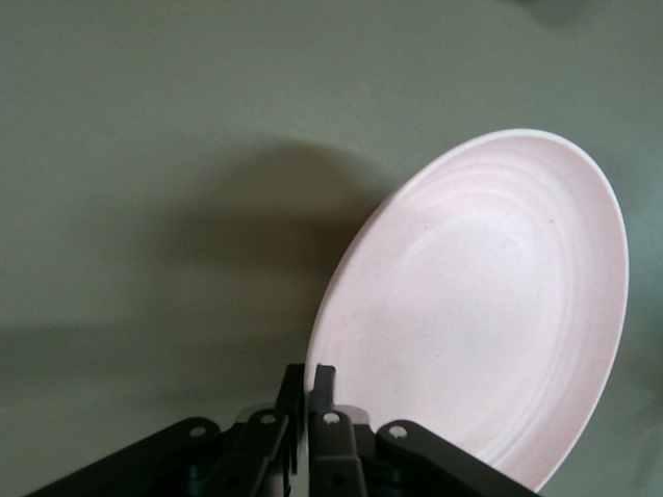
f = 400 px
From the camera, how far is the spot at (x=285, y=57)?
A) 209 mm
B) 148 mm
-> A)
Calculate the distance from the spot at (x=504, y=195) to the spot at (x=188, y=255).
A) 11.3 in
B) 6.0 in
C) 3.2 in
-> B)
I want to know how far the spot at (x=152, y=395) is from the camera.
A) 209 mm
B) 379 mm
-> A)
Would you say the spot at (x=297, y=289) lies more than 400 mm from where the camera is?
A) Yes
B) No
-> B)
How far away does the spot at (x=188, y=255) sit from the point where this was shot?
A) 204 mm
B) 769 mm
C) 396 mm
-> A)
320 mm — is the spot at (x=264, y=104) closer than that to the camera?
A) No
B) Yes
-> B)
